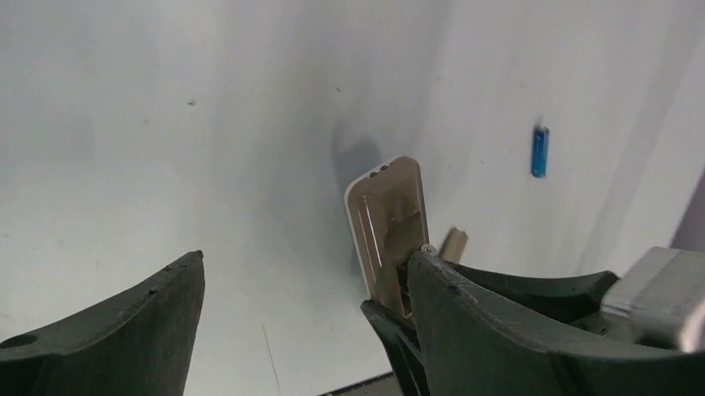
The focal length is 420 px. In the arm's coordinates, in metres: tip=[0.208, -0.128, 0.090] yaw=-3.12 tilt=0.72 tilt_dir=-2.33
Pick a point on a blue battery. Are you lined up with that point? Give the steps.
Blue battery: at (540, 132)
Spot straight below the gripper: (221, 191)
Gap right in the picture ≈ 0.270 m
Gap up in the picture ≈ -0.001 m
Picture right, in the arm's axes = (cos(yaw), sin(yaw)) = (cos(-3.12), sin(-3.12)) = (-1.000, -0.022)
Picture up, in the arm's axes = (-sin(yaw), cos(yaw)) = (0.022, -1.000)
Move = gap right · picture right + gap up · picture up = 0.270 · (-1.000, -0.022) + (-0.001) · (0.022, -1.000) = (-0.270, -0.005) m
Goal = tip + move = (0.208, -0.128) + (-0.270, -0.005) = (-0.062, -0.133) m
Distance to move = √((-0.270)² + (-0.005)²) = 0.270 m
Lined up (within 0.02 m)? 0.270 ≥ 0.02, so no
